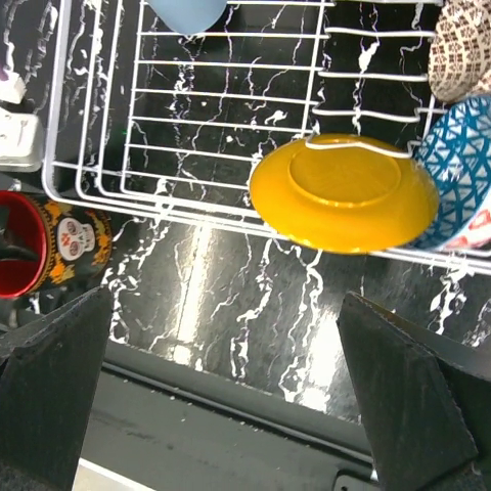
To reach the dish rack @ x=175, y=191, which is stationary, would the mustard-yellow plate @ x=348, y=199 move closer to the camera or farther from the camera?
Farther.
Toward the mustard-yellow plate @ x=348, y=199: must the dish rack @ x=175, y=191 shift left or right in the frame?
Right.
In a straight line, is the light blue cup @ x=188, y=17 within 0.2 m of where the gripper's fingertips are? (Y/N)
N.
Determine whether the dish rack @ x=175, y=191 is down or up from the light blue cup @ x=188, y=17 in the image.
Down.
